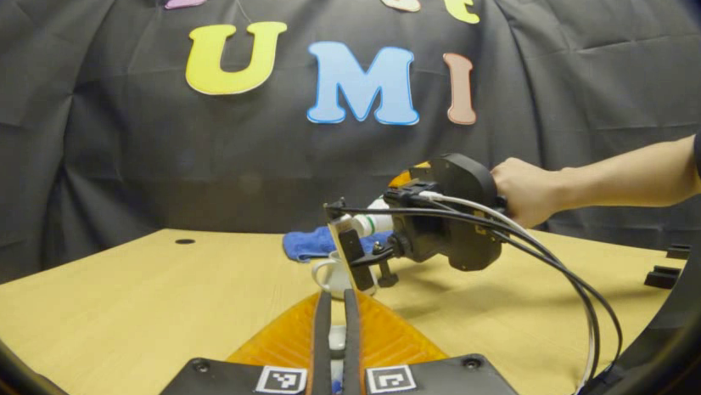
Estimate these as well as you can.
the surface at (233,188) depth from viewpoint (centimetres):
78.9
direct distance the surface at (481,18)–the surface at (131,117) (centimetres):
164.3
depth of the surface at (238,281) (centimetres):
44.6
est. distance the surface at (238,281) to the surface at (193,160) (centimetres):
51.8
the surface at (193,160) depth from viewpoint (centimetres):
74.4
